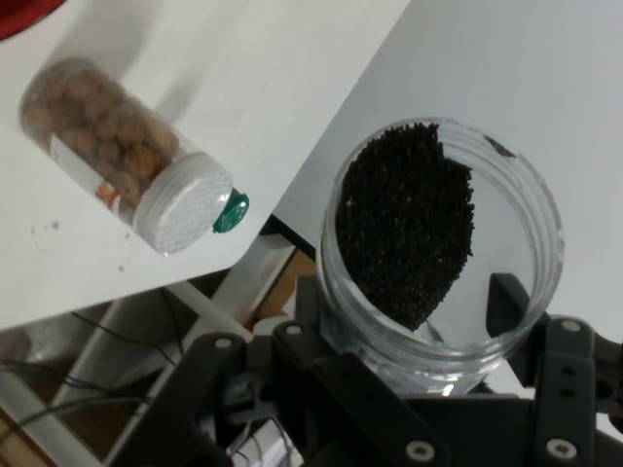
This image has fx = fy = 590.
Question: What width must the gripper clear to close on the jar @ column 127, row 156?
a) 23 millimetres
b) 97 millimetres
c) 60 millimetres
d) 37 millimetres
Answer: c

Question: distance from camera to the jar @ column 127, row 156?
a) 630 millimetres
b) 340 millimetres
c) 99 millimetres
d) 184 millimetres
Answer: b

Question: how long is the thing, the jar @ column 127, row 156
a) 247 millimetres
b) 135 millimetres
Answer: b

